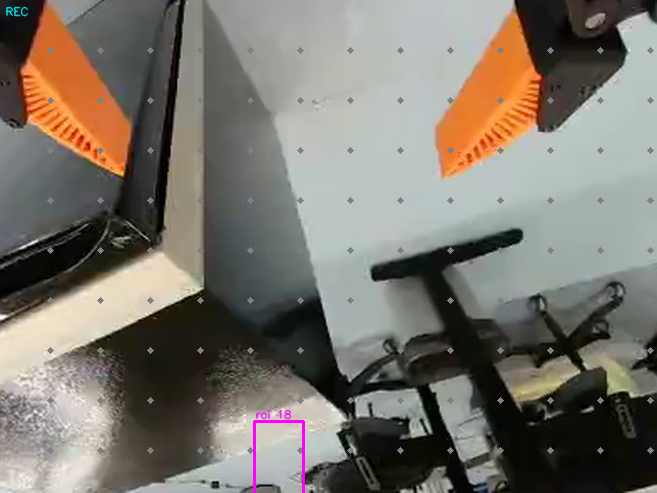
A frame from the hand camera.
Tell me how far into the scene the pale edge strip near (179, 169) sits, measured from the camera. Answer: 33.7 cm
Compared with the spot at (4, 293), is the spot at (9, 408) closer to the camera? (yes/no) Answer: no
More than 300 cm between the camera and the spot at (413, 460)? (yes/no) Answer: no
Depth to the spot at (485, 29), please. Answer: 102.2 cm
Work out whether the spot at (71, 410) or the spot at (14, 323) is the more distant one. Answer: the spot at (71, 410)
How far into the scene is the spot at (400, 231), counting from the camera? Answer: 146.8 cm
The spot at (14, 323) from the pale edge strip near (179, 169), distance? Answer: 17.4 cm
